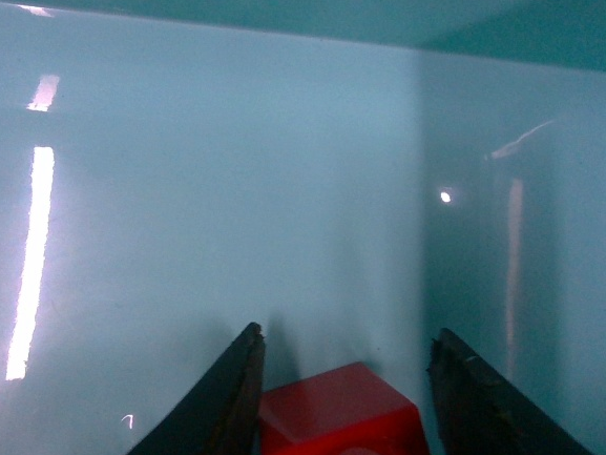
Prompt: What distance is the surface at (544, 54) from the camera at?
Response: Roughly 128 mm

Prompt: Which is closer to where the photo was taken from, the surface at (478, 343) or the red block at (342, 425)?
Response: The red block at (342, 425)

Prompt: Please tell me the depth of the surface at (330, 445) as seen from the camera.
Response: Roughly 78 mm

